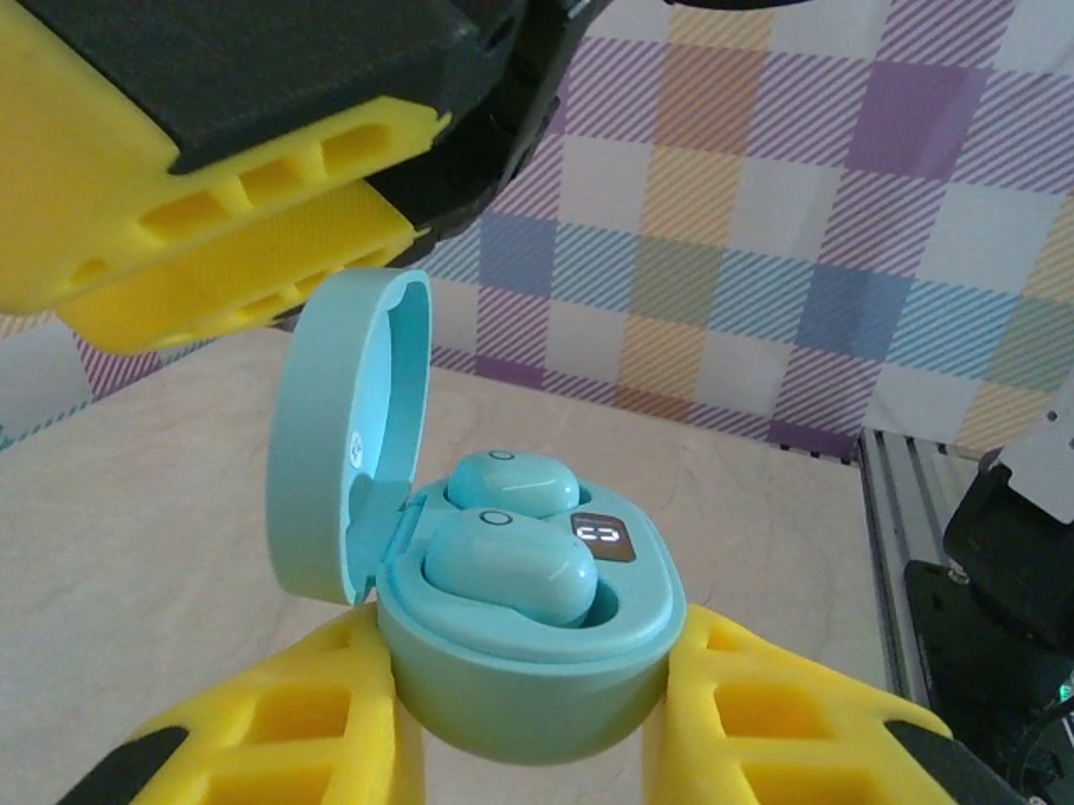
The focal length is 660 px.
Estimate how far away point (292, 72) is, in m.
0.067
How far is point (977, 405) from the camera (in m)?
0.642
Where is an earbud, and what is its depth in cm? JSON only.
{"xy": [497, 557], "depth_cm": 7.4}
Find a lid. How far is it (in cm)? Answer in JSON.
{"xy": [348, 420], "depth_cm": 6.5}
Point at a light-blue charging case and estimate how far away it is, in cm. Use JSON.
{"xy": [512, 688], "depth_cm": 6.7}
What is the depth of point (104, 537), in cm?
47.5
